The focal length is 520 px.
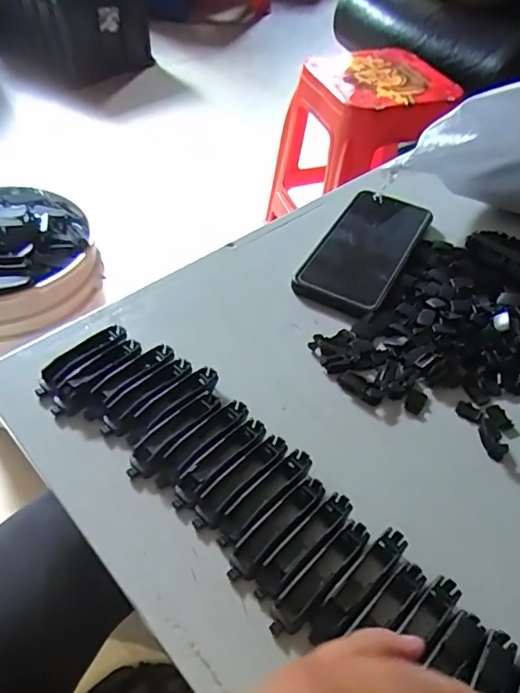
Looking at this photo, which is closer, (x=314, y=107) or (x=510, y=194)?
(x=510, y=194)

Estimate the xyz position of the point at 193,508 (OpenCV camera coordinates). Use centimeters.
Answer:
(-4.1, 9.9, 31.5)

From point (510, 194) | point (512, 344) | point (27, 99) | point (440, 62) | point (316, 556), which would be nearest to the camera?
point (316, 556)

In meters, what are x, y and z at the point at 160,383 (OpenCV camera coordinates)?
(-0.069, 0.026, 0.364)

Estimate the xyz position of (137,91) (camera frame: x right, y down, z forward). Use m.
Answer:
(-0.486, -1.012, 2.099)

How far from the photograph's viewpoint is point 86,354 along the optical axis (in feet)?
1.25

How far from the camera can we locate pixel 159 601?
28.4cm

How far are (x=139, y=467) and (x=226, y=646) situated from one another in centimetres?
11.6

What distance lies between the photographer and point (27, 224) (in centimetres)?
81.0

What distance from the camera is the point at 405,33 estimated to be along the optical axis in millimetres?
1188

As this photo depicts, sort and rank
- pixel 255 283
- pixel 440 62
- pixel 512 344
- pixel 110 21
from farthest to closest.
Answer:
pixel 110 21 > pixel 440 62 > pixel 255 283 > pixel 512 344

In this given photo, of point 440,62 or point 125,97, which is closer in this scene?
point 440,62

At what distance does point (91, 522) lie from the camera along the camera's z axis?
0.32 meters

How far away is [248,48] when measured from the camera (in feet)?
7.87

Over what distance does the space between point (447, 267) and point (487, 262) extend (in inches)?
1.38

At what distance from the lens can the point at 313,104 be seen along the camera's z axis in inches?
46.73

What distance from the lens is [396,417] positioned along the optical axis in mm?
374

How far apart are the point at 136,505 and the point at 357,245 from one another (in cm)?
30.7

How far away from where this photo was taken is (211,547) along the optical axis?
30.4 centimetres

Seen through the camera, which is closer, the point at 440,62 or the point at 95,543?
the point at 95,543

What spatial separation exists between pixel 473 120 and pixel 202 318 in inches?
11.52

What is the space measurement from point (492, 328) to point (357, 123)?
70.8cm

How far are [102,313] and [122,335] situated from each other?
4.2 cm
